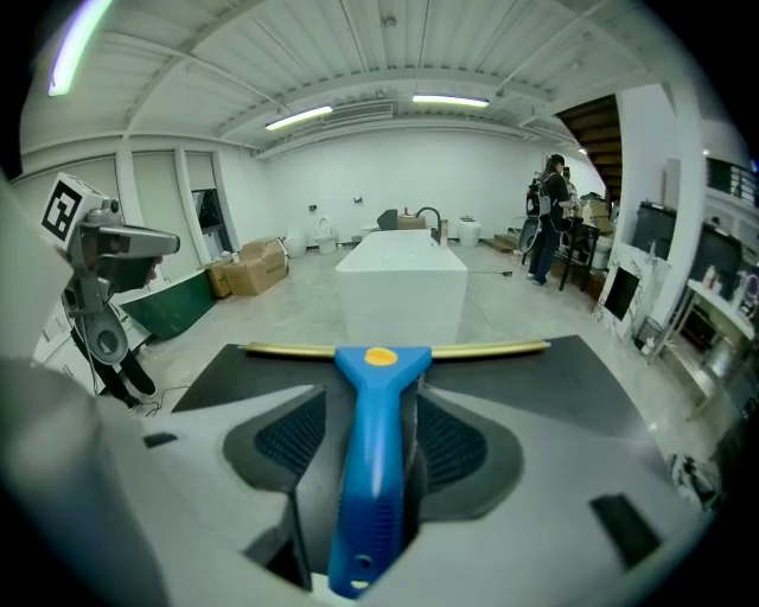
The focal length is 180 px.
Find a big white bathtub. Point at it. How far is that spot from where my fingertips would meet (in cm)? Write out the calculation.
Where the fingertips would meet: pixel (358, 388), depth ≈ 10.7 cm
Big white bathtub: pixel (401, 285), depth ≈ 96.9 cm
Forward = object depth - fingertip depth = 96.9 - 10.7 = 86.2 cm
Right of the fingertips ≈ 18.1 cm
Down from the fingertips ≈ -15.6 cm
Distance = sqrt(forward^2 + right^2 + down^2) = sqrt(86.2^2 + 18.1^2 + (-15.6)^2) = 89.5 cm
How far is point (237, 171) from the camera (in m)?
2.693
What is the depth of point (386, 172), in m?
3.355
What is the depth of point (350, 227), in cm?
408.6
